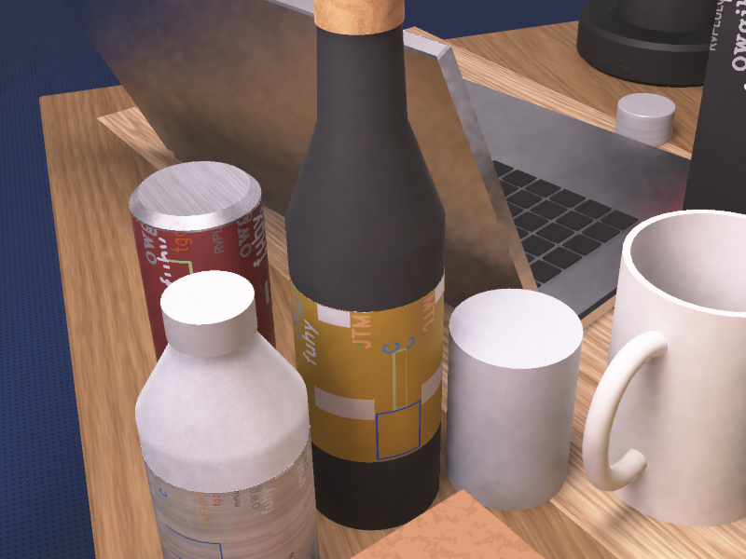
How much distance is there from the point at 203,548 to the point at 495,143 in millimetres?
422

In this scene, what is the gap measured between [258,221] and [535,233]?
24.1cm

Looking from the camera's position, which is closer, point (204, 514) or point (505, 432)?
point (204, 514)

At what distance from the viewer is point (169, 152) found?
2.403ft

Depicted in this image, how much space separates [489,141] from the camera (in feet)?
2.329

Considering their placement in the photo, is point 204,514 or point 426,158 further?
point 426,158

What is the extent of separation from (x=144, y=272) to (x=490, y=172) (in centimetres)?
14.8

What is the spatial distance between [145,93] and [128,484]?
0.285m

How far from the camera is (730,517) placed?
43.6 centimetres

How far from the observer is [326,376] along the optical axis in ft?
1.302

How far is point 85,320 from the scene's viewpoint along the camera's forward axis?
56.8cm

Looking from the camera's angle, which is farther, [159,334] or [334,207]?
[159,334]

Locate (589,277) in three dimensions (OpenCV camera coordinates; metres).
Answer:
(0.120, -0.001, 0.571)

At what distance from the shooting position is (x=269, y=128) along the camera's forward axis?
549 mm

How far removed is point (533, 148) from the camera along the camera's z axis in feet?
2.295

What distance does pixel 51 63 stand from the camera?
2456mm

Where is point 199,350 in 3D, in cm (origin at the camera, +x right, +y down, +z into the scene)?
(-5.5, 2.3, 32.6)

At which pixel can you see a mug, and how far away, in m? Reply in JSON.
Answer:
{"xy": [681, 376], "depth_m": 0.397}
